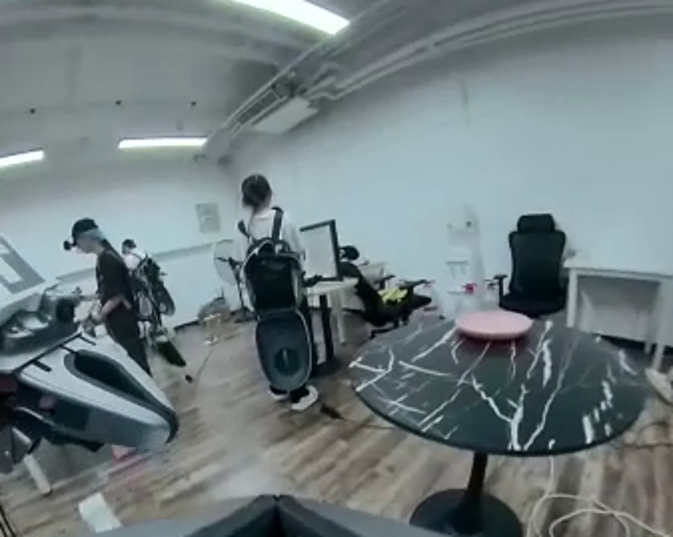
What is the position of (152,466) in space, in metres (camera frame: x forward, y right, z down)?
(1.249, -1.028, 1.083)

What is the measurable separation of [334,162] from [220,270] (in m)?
2.484

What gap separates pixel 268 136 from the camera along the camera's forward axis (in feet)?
16.019

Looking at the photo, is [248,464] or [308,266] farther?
[308,266]

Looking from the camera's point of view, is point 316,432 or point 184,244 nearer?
point 316,432

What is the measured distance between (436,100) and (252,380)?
3.304 meters

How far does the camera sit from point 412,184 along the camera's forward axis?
11.317ft

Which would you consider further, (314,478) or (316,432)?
(316,432)

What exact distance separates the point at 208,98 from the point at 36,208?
298.2 centimetres

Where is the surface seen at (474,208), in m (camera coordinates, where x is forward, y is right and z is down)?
(3.038, 1.350, -0.621)

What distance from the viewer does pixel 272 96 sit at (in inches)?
140.05

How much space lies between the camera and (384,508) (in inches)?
38.81

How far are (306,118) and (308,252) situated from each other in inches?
107.56

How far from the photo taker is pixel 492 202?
291.7 cm

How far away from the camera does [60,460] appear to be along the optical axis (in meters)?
1.220

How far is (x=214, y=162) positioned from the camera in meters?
5.430

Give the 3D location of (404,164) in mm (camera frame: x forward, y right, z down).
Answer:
(3476, 756, -1156)

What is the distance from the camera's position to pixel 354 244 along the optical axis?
13.294ft

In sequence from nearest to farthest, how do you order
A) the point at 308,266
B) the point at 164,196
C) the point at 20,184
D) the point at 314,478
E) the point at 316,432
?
the point at 314,478
the point at 316,432
the point at 308,266
the point at 20,184
the point at 164,196

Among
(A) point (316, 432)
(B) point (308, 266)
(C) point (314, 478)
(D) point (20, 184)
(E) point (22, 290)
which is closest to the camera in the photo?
(E) point (22, 290)

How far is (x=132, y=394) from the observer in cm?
17.9

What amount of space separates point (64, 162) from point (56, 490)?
470.5cm

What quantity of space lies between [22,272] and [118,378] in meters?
0.112
